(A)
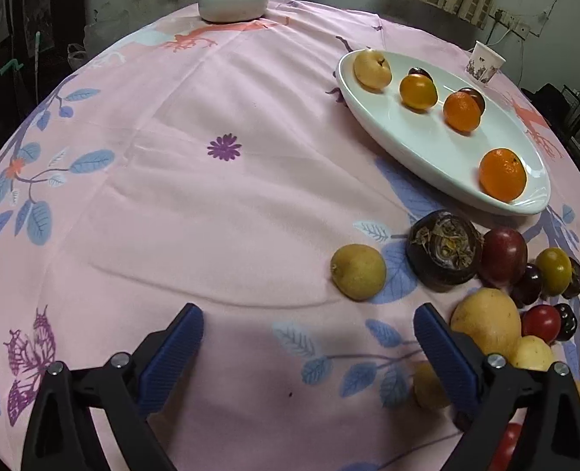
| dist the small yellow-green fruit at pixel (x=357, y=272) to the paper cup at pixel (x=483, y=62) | 52.1 cm. |
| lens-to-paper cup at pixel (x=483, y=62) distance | 32.2 cm. |
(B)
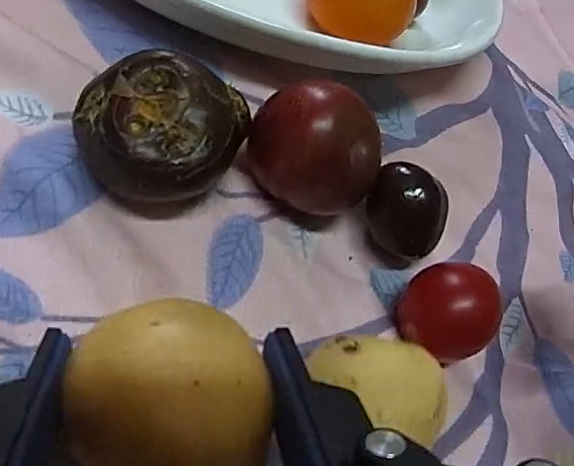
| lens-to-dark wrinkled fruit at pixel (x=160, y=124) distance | 13.4 cm. |
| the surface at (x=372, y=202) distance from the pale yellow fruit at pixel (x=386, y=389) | 6.3 cm. |
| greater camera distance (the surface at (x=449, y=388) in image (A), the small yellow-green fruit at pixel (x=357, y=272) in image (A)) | The small yellow-green fruit at pixel (x=357, y=272) in image (A). |
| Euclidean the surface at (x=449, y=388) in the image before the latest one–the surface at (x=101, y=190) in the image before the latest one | 21.6 cm. |
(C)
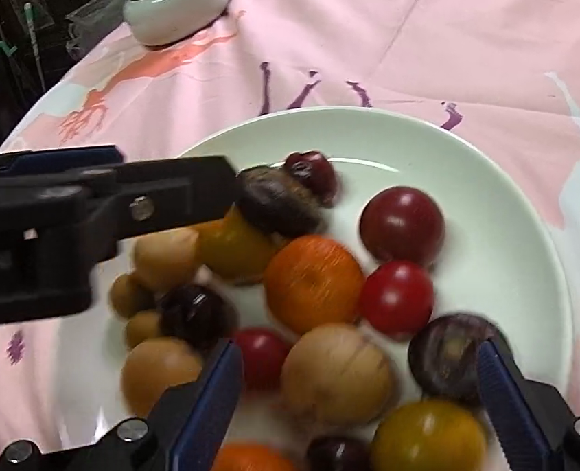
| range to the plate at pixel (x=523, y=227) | 16.5 cm. |
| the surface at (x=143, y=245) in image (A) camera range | 13.2 cm. |
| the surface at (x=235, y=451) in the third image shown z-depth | 13.9 cm. |
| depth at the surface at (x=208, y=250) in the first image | 13.6 cm. |
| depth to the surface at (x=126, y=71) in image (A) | 23.3 cm. |
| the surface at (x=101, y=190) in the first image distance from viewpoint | 14.7 cm. |
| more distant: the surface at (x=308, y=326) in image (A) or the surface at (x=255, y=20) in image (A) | The surface at (x=255, y=20) in image (A). |
